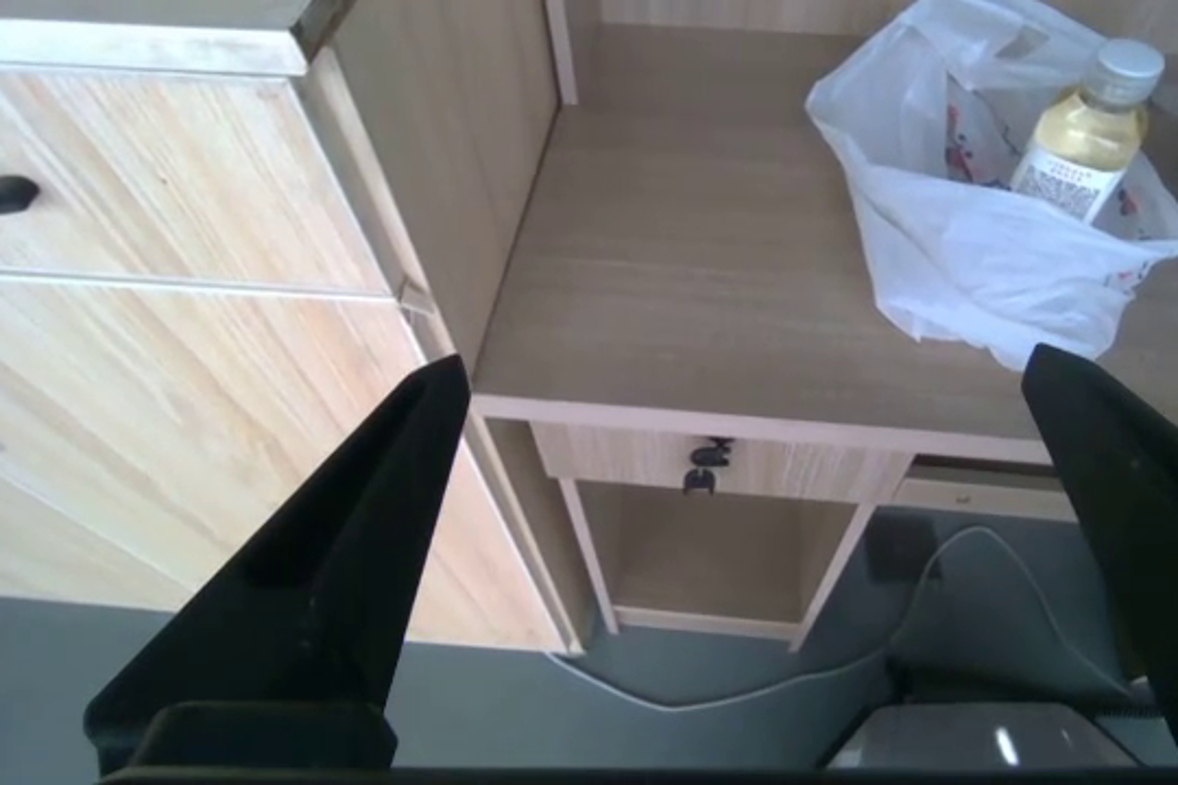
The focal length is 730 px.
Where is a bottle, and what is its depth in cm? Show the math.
Position in the image: (1091, 129)
Opposite edges: (1054, 105), (1140, 148)
Apparent size = √((1140 − 1054)² + (148 − 105)²) = 96 px
Real size ≈ 5.8 cm
Distance = focal length × real size / apparent size = 730 × 5.8 / 96 = 44.1 cm
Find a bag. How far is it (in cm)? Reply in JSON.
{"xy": [998, 275], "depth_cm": 46.6}
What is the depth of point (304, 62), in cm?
27.8
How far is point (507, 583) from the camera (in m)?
0.78
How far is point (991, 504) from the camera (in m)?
0.59
